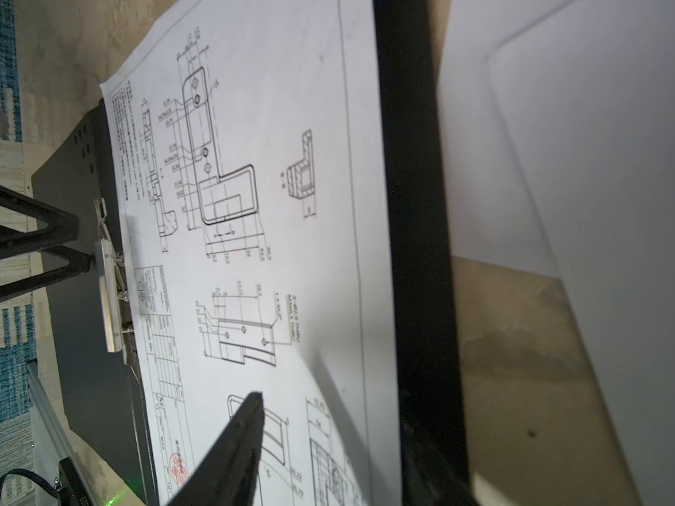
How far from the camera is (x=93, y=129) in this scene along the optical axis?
0.721ft

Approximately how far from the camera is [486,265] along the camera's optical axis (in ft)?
0.28

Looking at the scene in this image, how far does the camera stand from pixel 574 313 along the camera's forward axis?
7.5cm

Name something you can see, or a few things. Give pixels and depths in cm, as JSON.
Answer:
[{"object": "raised metal clip bar", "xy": [109, 298], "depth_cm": 19.4}]

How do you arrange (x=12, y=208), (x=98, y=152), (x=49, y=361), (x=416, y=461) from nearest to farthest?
1. (x=416, y=461)
2. (x=12, y=208)
3. (x=98, y=152)
4. (x=49, y=361)

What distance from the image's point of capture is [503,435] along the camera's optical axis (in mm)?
87

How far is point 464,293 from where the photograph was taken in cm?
8.8

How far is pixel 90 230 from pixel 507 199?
0.32 metres

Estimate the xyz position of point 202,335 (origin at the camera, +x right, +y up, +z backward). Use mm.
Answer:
(-78, -45, -160)

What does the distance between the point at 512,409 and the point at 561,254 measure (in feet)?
0.14

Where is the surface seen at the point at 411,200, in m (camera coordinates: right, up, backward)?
(0.023, 0.015, -0.092)

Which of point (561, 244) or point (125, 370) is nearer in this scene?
point (561, 244)

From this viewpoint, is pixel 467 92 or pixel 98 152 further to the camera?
pixel 98 152

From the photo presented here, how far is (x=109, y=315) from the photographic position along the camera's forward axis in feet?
0.63

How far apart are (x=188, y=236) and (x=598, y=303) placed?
0.559ft

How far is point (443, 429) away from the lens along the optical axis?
96 millimetres

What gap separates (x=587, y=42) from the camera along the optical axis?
0.221 ft

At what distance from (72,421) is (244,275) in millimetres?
402
